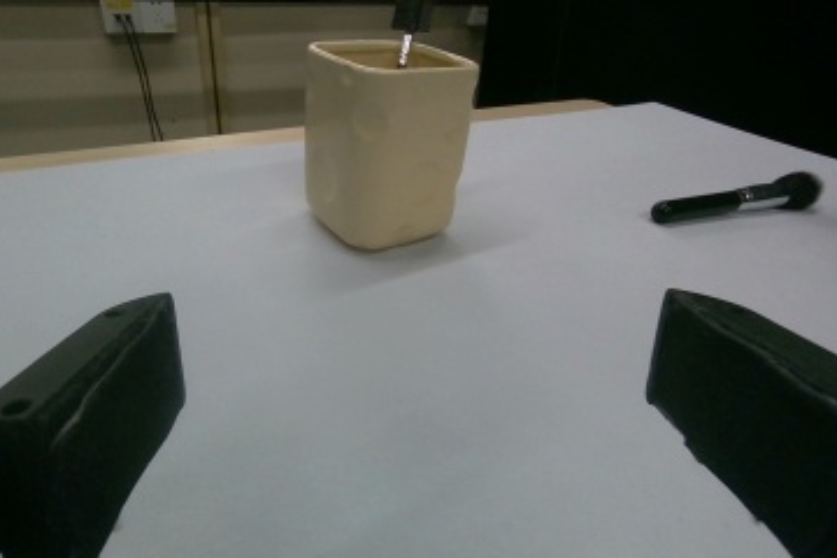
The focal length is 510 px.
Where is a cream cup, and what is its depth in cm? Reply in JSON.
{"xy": [391, 140], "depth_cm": 26.9}
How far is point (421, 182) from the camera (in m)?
0.296
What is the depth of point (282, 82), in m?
1.546
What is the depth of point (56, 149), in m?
1.303
